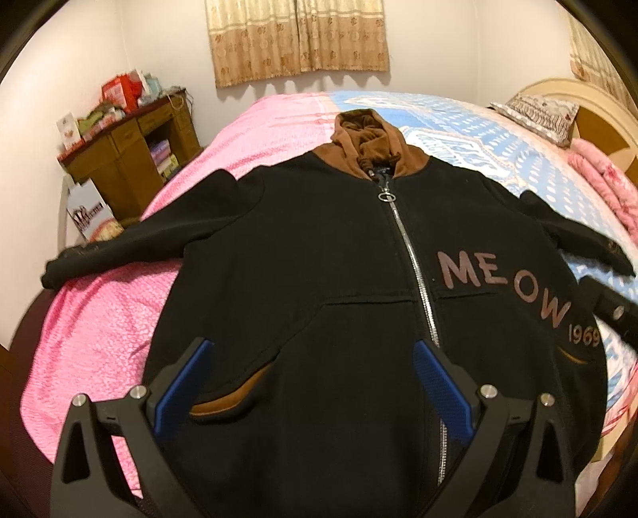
Which is closer to the camera if you compare the point at 290,350 and the point at 239,69? Reply in plain English.
=> When the point at 290,350 and the point at 239,69 are compared by distance to the camera, the closer is the point at 290,350.
So how far away from us is the point at 417,328 in this picture? (in cm) Reply in plain English.
=> Along the camera's viewing axis, the point at 417,328 is 17 centimetres out.
Say the depth of the point at 392,452. (in cm) Reply in plain English.
=> Along the camera's viewing axis, the point at 392,452 is 12 centimetres out.
Is the point at 237,190 farther from the camera than the point at 158,395? Write 1 for yes and 0 for no.
=> 1
Distance of the point at 259,390 from the lens? (in cm) Reply in plain English.
=> The point at 259,390 lies at roughly 15 centimetres from the camera.
